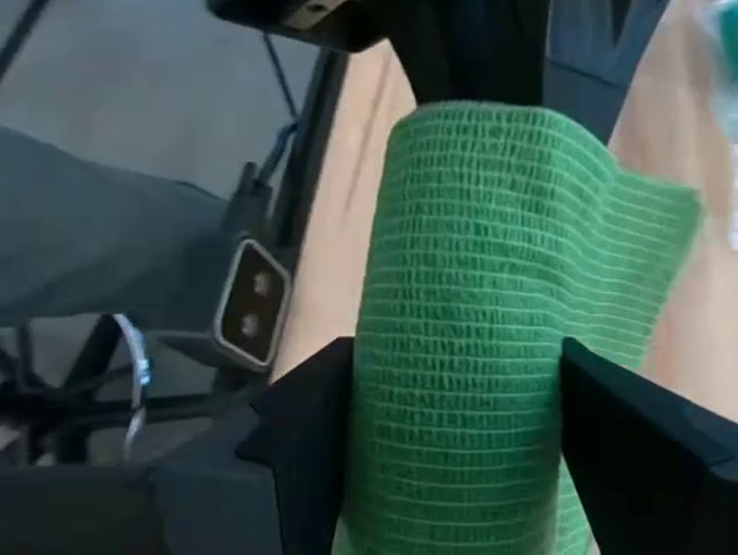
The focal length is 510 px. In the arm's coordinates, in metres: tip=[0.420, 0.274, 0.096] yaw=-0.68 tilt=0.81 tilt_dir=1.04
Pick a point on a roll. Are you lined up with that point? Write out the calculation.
Roll: at (447, 446)
Going straight down, the gripper lands at: (457, 358)
Gap right in the picture: about -0.001 m
Gap up in the picture: about -0.020 m
Picture right, in the arm's axes = (cos(yaw), sin(yaw)) = (cos(-0.68), sin(-0.68)) = (0.778, -0.629)
Picture up, in the arm's axes = (-sin(yaw), cos(yaw)) = (0.629, 0.778)
Move = gap right * picture right + gap up * picture up = -0.001 * (0.778, -0.629) + (-0.020) * (0.629, 0.778) = (-0.013, -0.015) m
Target = tip + move = (0.420, 0.274) + (-0.013, -0.015) = (0.407, 0.259) m
Length of the move = sqrt((-0.013)^2 + (-0.015)^2) = 0.01985 m
Lined up (within 0.02 m)? 0.01985 < 0.02, so yes
